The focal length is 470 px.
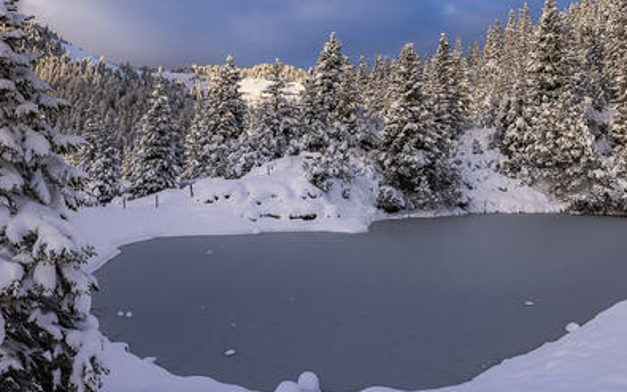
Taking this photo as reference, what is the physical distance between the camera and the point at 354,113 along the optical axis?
42.1 m

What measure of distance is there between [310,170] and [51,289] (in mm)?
29194

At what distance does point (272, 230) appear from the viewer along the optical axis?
33.1 m

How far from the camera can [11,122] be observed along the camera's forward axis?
8486 millimetres

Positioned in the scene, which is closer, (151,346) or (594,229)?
(151,346)

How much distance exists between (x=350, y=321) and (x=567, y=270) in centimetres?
1114

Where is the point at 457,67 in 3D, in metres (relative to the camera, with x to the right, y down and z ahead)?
(17.59, -15.52, 54.04)

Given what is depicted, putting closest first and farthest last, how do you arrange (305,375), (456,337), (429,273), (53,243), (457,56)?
(53,243) → (305,375) → (456,337) → (429,273) → (457,56)

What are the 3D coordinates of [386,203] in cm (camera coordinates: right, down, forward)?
(607, 58, 3811)

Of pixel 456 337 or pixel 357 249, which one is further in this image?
pixel 357 249

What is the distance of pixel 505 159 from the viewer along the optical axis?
4334 cm

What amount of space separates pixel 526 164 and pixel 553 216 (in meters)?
6.45

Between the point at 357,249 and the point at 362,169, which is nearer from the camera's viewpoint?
the point at 357,249

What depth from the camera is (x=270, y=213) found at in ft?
113

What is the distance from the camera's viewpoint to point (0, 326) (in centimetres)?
749

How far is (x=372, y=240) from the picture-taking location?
29807mm

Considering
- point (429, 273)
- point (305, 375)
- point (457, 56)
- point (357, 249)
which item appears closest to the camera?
point (305, 375)

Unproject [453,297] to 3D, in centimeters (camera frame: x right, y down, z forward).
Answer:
(536, 380, 1795)

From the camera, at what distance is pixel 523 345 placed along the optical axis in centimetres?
1337

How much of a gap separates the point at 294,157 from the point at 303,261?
1689 centimetres

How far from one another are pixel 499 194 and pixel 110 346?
35.6 m

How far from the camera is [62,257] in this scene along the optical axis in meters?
7.90

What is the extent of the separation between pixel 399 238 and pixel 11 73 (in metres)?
24.5
